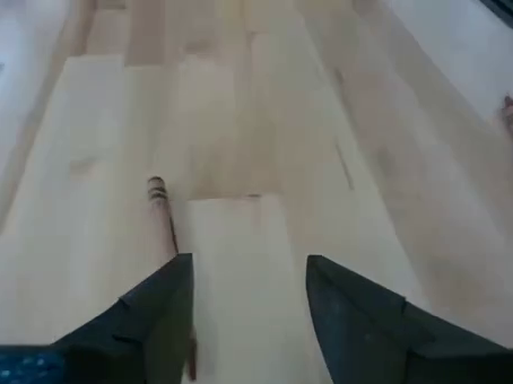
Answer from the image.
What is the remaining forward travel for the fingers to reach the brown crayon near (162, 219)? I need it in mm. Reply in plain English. The brown crayon near (162, 219) lies ahead of the gripper tips, along the gripper axis, by 59 mm.
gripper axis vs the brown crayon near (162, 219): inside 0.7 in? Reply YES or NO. NO
